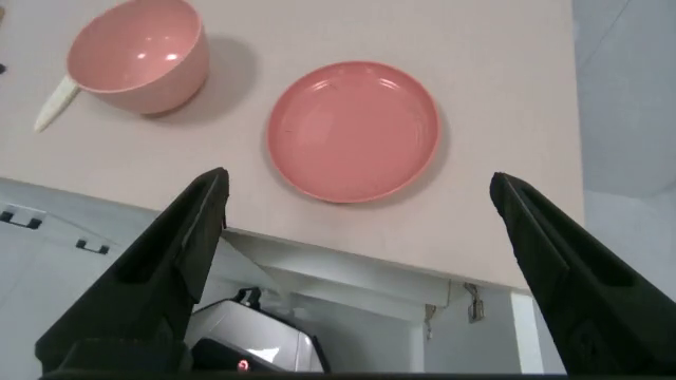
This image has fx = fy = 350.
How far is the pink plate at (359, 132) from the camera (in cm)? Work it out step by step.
Real size ≈ 17.0 cm
Edges: (267, 132), (439, 132)
Apparent size = 439 − 267 = 172 px
Depth = focal length × real size / apparent size = 350 × 17.0 / 172 = 34.6 cm
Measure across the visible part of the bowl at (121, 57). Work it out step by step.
Real size ≈ 14.0 cm
Edges: (68, 57), (208, 57)
Apparent size = 208 − 68 = 140 px
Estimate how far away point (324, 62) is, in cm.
42.1
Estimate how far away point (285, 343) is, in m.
0.974
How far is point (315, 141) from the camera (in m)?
0.362
